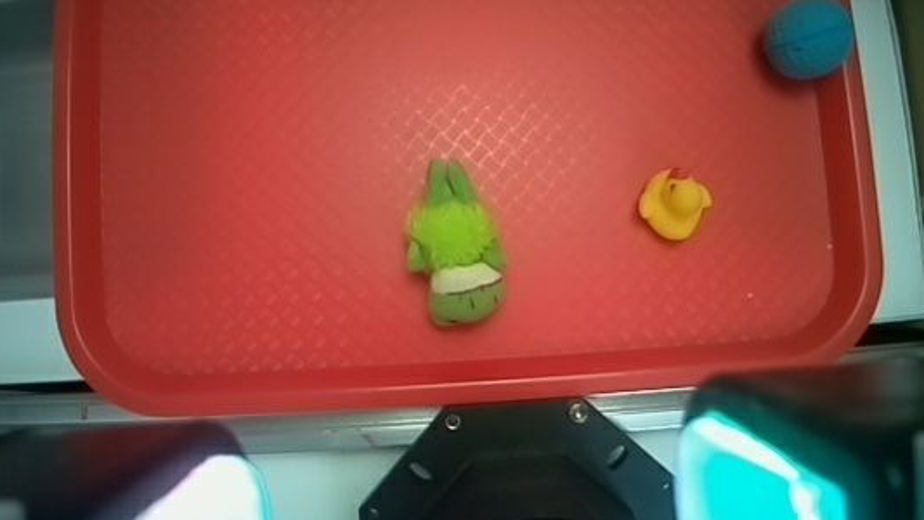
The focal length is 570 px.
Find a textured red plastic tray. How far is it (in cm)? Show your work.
Location: (299, 42)
Edges: (54, 124), (864, 124)
Size in the image = 864 − 54 = 810 px
True size ≈ 40.1 cm
Depth = focal length × true size / size in the image = 570 × 40.1 / 810 = 28.2 cm
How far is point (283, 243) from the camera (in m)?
0.28
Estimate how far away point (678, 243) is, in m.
0.29
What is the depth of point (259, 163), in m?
0.28
